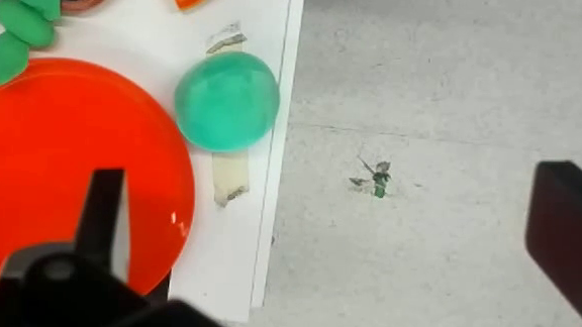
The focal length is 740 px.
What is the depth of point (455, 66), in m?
1.324
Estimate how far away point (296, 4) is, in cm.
48.9
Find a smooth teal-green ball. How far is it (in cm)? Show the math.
Pixel: (227, 91)
Opposite edges: (175, 101), (279, 101)
Size in pixels = 279 − 175 = 104 px
Physical size ≈ 6.5 cm
Distance = focal length × physical size / size in pixels = 740 × 6.5 / 104 = 46.2 cm
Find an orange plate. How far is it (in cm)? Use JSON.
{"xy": [53, 126], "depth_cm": 51.0}
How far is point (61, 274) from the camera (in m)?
0.113
